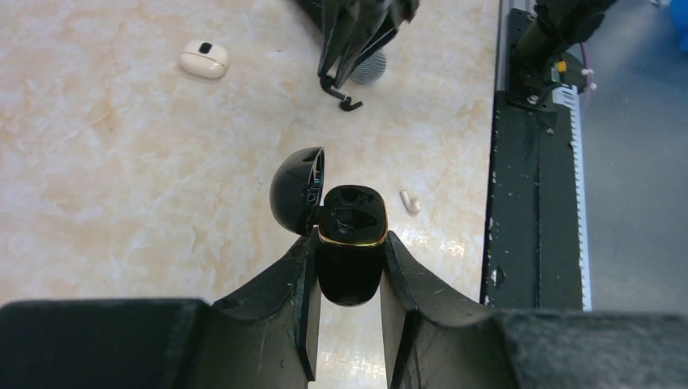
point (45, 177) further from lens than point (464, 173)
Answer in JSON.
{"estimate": false}
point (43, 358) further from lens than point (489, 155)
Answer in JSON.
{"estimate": false}
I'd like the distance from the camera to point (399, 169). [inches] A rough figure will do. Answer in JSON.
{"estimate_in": 17}
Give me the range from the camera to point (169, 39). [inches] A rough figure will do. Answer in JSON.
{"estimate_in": 17}
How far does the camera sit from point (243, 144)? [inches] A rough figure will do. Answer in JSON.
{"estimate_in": 16}
